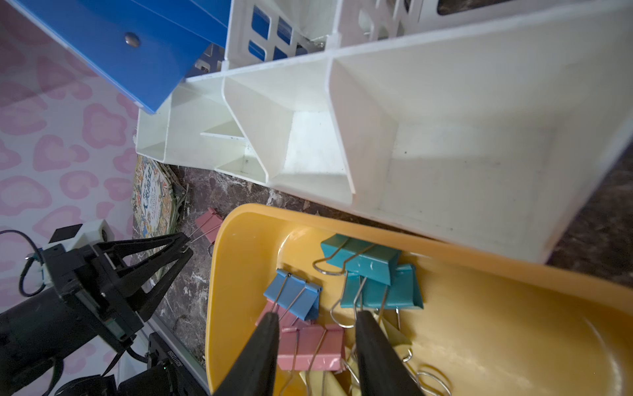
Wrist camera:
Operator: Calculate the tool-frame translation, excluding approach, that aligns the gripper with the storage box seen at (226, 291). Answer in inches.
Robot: 3.0 inches left, then 2.4 inches down.
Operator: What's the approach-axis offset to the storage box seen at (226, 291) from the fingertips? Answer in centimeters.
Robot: Approximately 7.1 centimeters.
